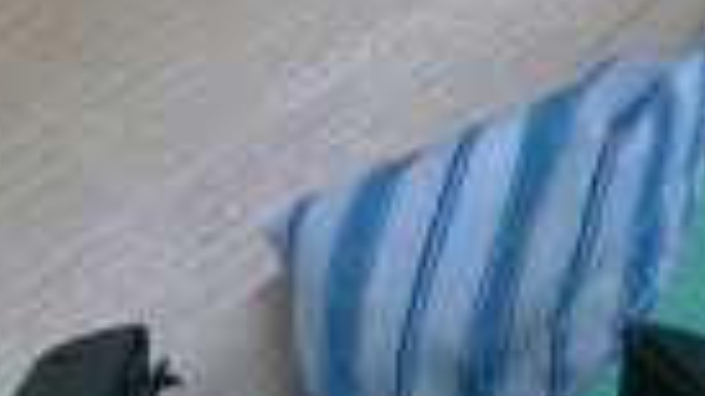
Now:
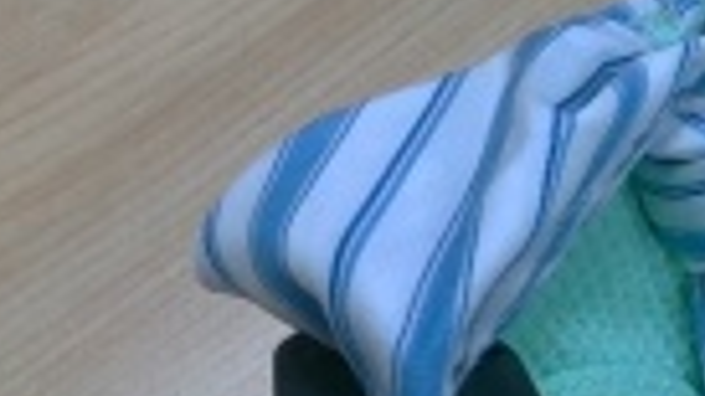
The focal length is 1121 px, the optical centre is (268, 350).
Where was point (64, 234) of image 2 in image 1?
out of view
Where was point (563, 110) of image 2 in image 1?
moved
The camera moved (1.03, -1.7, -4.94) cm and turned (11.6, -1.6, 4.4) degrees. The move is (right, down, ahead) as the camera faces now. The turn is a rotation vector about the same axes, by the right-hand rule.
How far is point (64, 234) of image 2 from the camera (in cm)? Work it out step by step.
Match in image 1: out of view, so can't triangulate
Depth by eye ≈ 20.6 cm
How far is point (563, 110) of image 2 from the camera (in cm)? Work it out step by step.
Match in image 1: it moved, so can't triangulate
Depth by eye ≈ 8.5 cm
